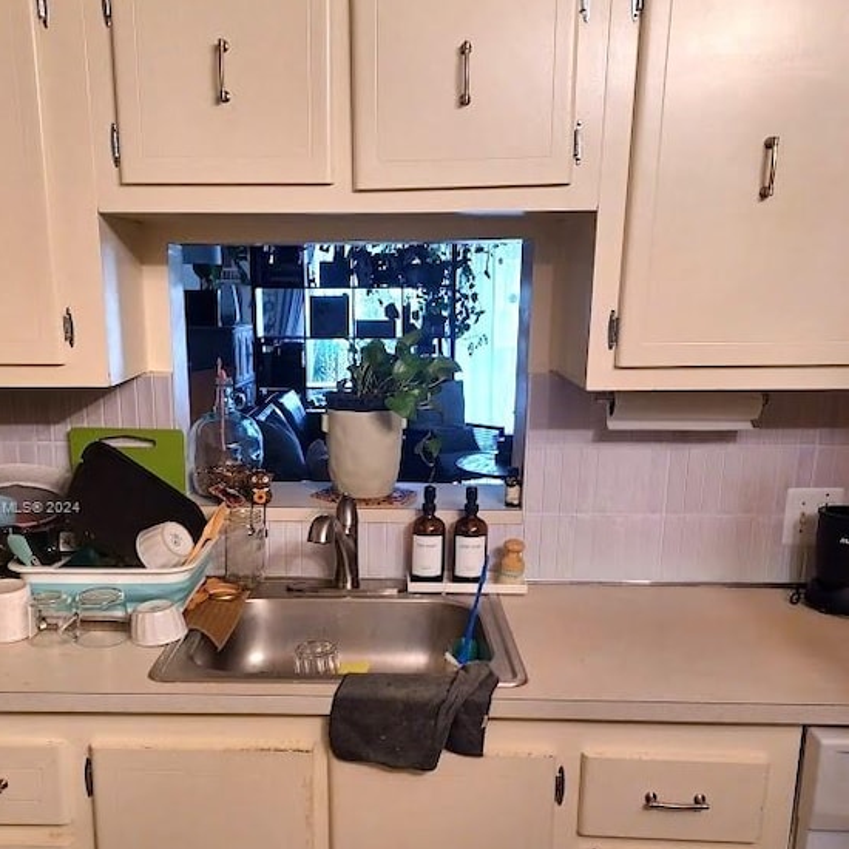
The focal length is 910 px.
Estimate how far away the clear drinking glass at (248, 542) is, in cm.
191.5
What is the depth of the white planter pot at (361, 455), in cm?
190.5
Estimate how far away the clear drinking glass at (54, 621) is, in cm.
162.4
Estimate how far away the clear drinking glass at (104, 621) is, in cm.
161.7
